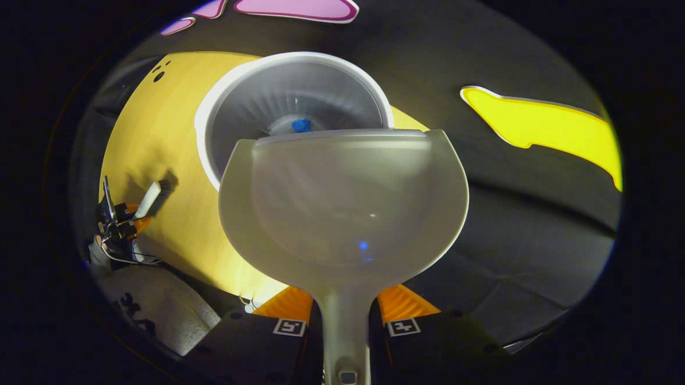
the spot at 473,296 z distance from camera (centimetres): 44.2
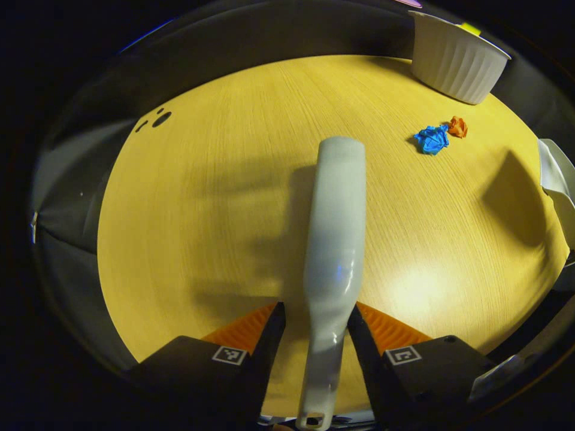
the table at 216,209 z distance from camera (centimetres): 20.1
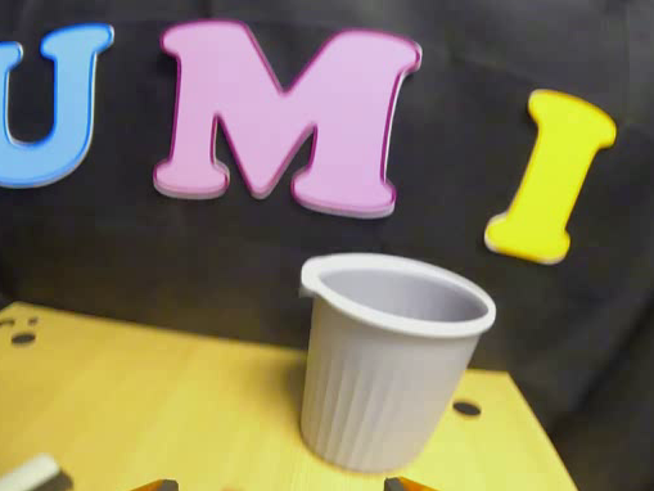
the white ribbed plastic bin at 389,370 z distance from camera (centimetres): 38.6
